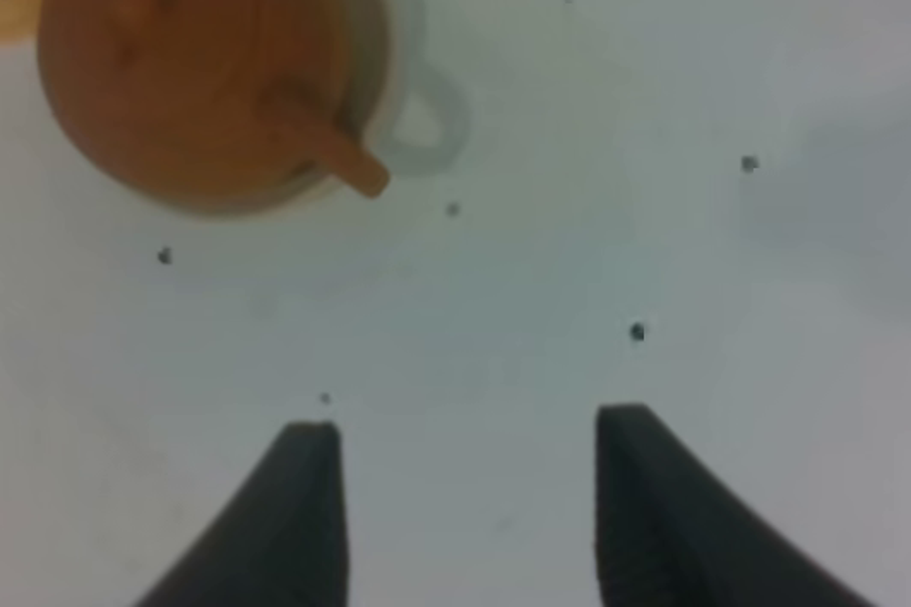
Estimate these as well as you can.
Operator: Turning the image 90 degrees counterclockwise, in which half would the handle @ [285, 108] land, bottom or top?
Robot: bottom
Operator: From the wrist camera's view, on which side of the gripper, right or left, could another object sit while sharing the brown teapot's side?
Robot: left
Operator: Which direction in the camera image, right or left, would you advise sending the gripper so it ends up nearer the brown teapot?
Robot: left
